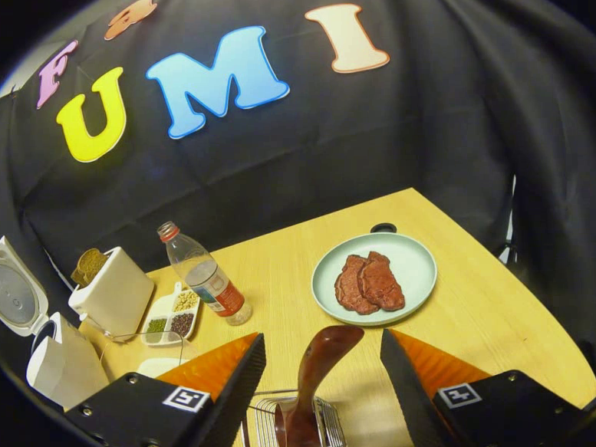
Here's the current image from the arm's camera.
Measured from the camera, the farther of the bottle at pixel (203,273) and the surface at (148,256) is the surface at (148,256).
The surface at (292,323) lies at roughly 345 millimeters from the camera.
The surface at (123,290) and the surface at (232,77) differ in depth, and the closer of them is the surface at (123,290).
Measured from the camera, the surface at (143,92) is 493 millimeters away.
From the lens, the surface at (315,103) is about 556 millimeters away.
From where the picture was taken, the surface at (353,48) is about 479 millimeters away.
